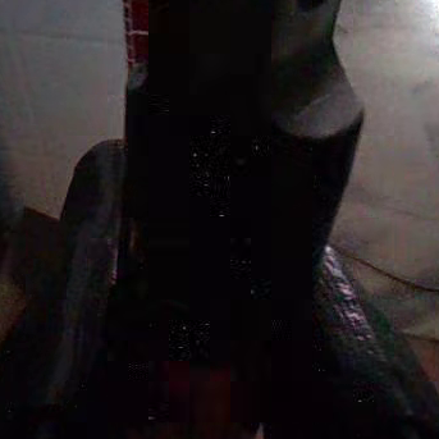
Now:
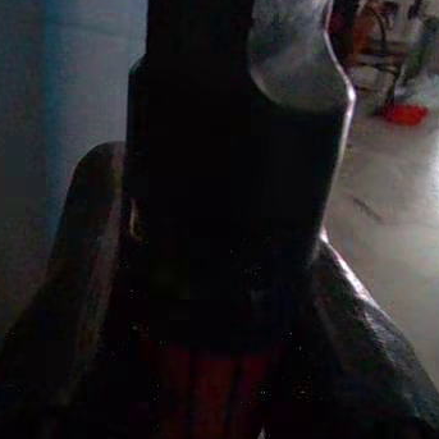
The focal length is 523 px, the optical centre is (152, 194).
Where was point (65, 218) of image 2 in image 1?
on the gripper
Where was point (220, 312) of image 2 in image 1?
on the gripper
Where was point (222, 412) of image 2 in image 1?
on the gripper
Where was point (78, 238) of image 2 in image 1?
on the gripper
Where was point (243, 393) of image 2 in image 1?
on the gripper
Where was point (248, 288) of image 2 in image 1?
on the gripper
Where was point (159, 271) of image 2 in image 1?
on the gripper
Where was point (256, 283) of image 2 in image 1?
on the gripper
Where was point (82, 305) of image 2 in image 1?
on the gripper
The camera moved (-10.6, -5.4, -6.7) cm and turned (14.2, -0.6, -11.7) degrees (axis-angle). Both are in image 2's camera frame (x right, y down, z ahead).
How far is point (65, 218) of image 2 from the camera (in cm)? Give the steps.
Same point in image 1: it moves with the camera, so can't triangulate
Depth ≈ 8.1 cm
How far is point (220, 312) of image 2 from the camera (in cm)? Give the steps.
Same point in image 1: it moves with the camera, so can't triangulate
Depth ≈ 5.9 cm
